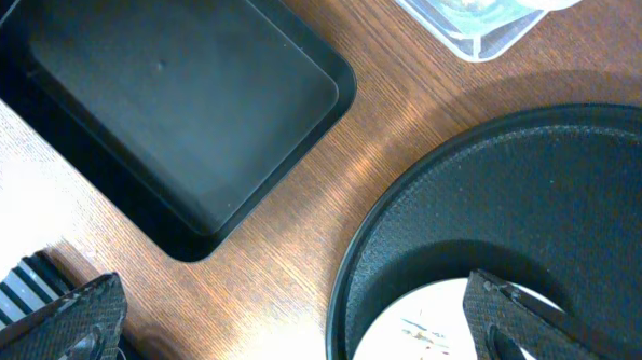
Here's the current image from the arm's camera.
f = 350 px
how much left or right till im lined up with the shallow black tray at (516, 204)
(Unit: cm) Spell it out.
seventeen centimetres to the right
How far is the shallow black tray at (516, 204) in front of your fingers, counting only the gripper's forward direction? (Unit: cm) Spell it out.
sixteen centimetres
